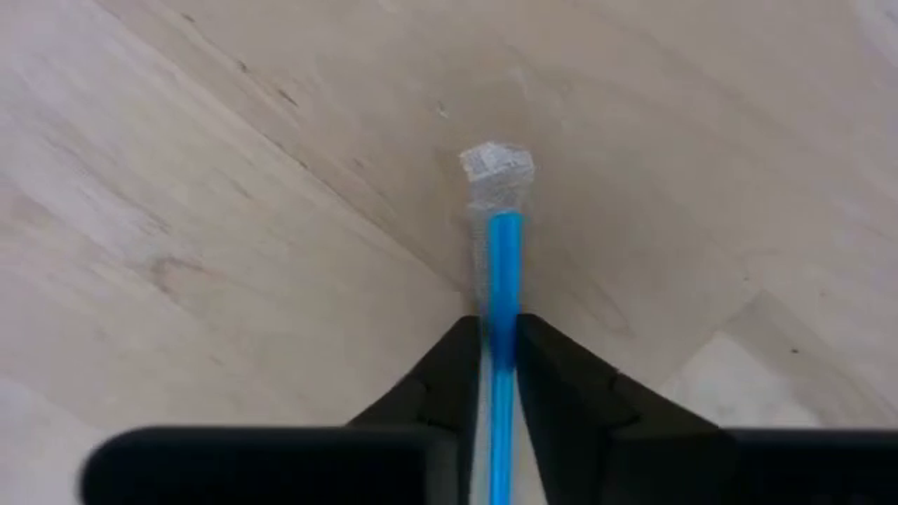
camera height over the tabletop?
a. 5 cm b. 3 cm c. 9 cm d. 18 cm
c
